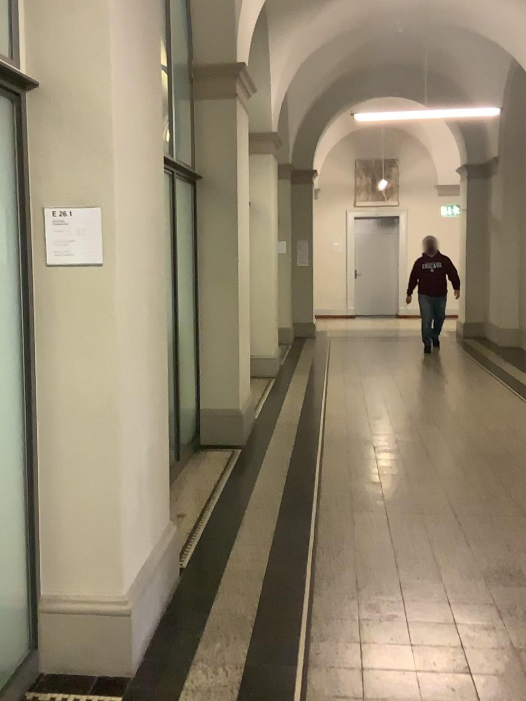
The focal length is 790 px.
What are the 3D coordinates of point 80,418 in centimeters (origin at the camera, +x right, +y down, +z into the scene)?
(-68, 25, 295)

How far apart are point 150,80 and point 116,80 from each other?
57 cm

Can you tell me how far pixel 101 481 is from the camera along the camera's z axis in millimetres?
2968

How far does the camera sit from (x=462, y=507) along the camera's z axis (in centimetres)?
484

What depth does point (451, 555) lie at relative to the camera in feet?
13.6

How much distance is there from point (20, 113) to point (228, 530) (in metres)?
2.59

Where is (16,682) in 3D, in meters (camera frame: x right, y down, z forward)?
(-0.87, 1.17, 2.84)

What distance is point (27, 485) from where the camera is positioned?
9.81 ft

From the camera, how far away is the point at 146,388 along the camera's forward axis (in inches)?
131

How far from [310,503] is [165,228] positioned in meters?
2.16

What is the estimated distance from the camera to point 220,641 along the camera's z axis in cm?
326

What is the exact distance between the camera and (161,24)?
135 inches

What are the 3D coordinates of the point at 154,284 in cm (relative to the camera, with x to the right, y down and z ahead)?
(-47, -29, 343)

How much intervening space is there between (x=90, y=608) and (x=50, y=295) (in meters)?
1.17

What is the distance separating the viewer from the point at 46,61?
9.16ft

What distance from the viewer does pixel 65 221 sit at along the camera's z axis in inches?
112
